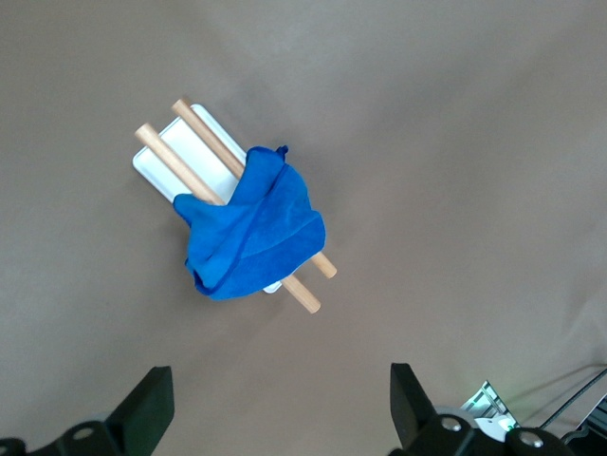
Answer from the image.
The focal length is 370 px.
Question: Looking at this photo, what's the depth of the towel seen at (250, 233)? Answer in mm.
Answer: The camera is 326 mm from the towel seen at (250, 233).

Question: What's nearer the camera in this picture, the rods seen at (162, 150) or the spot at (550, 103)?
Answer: It looks like the rods seen at (162, 150) is nearer.

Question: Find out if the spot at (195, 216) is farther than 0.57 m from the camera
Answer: No

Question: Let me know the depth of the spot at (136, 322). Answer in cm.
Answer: Around 45.2 cm.

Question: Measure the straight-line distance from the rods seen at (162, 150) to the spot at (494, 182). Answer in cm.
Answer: I get 50.6 cm.

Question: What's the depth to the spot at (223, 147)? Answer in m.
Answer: Approximately 0.355 m.

